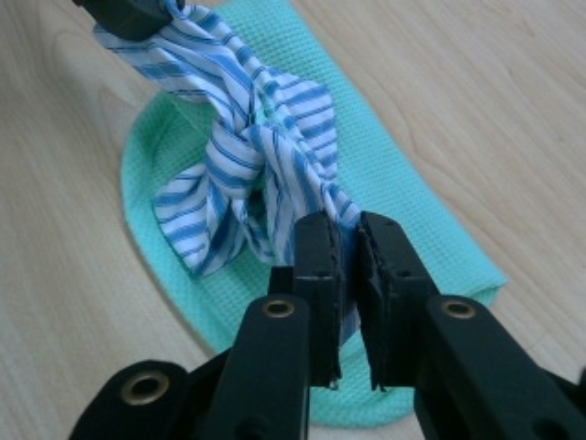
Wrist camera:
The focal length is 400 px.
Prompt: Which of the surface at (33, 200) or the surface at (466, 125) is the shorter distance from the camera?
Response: The surface at (33, 200)

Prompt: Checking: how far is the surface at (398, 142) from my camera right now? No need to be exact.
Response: 210 millimeters

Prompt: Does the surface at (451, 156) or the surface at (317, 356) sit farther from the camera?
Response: The surface at (451, 156)

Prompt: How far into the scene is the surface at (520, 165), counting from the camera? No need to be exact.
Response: 219 millimeters

